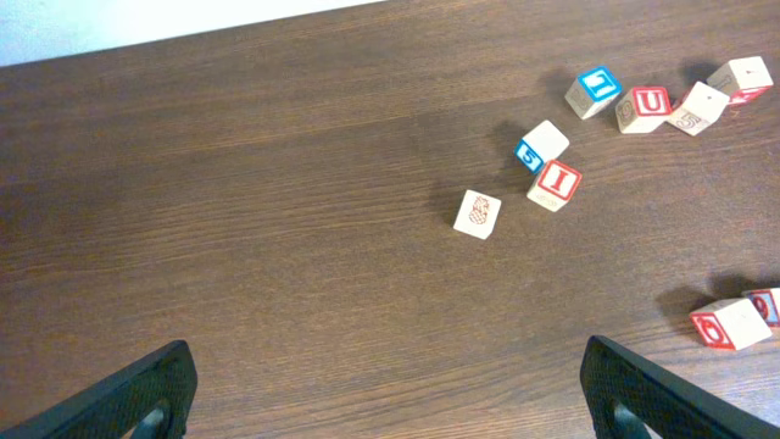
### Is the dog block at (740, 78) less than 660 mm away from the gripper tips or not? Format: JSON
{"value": true}

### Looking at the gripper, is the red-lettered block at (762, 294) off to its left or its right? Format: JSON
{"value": "right"}

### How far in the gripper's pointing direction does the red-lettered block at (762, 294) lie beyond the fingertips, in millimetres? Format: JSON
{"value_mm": 187}

